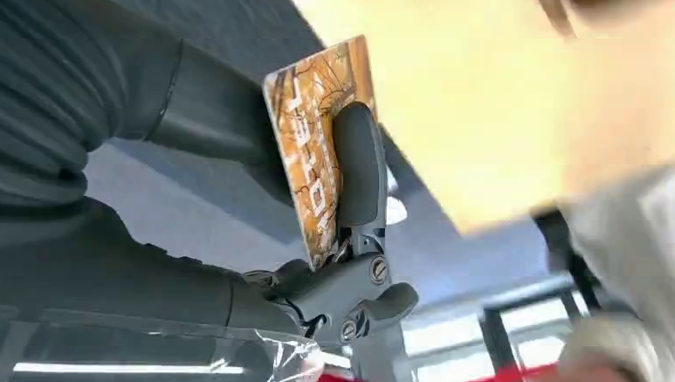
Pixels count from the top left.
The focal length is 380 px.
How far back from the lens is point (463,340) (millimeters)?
3270 mm.
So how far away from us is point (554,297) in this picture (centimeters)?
305.7 cm.
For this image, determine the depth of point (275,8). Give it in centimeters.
103.2 cm.
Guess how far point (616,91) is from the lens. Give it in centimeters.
37.6 cm.
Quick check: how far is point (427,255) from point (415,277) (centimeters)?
33.2 cm.
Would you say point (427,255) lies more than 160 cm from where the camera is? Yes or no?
Yes.
